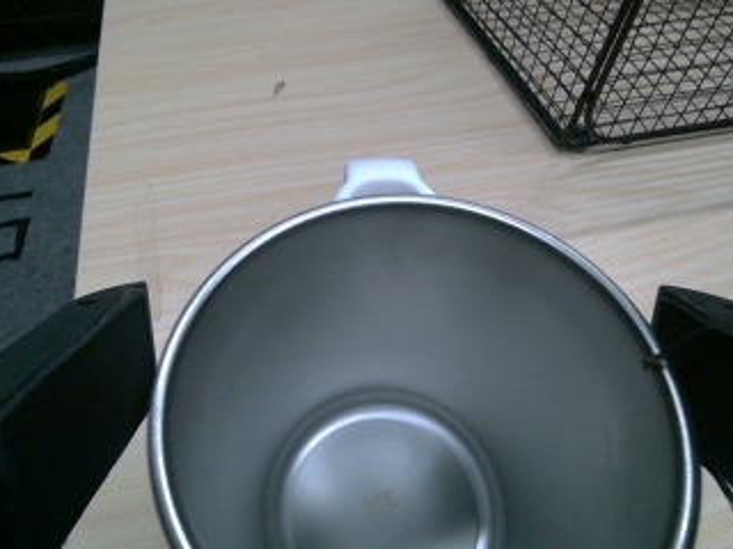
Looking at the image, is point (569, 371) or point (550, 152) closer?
point (569, 371)

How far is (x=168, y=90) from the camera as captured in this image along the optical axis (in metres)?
0.301

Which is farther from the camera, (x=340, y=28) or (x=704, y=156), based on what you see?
(x=340, y=28)

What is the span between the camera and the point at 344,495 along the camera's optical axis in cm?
10.3

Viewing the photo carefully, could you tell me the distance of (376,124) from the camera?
0.284m

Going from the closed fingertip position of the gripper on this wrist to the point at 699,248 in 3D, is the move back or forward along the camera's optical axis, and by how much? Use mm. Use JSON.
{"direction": "forward", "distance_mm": 119}

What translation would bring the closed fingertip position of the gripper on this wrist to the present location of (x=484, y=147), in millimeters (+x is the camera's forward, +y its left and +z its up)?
(159, -58, 77)

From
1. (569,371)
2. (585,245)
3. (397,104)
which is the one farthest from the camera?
(397,104)

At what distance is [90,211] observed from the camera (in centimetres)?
23.9

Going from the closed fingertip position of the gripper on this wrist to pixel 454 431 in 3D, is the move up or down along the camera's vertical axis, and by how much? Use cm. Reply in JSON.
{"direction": "down", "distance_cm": 2.7}

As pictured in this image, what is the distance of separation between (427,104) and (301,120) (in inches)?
2.97

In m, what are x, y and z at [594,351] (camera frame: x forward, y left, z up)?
(0.086, -0.039, -0.013)

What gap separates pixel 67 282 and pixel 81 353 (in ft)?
3.483

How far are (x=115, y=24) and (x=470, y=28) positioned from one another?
0.828 ft

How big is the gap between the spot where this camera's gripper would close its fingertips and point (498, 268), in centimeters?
2.9

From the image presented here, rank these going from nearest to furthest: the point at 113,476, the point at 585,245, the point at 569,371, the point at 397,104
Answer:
the point at 569,371
the point at 113,476
the point at 585,245
the point at 397,104

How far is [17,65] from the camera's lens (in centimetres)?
140.8

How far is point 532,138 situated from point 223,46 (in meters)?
0.212

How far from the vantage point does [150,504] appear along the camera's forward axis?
16.1cm

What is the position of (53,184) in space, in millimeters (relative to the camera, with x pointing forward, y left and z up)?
(1139, 734, 212)

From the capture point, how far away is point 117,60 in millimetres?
322

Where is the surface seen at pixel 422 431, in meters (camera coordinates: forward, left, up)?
(0.111, -0.012, -0.035)

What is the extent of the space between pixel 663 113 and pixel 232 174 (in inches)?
9.75

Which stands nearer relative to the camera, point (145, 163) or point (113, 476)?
point (113, 476)

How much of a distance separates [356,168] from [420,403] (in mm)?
63

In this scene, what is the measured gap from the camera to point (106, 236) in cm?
23.0

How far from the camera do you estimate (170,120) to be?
0.931 feet
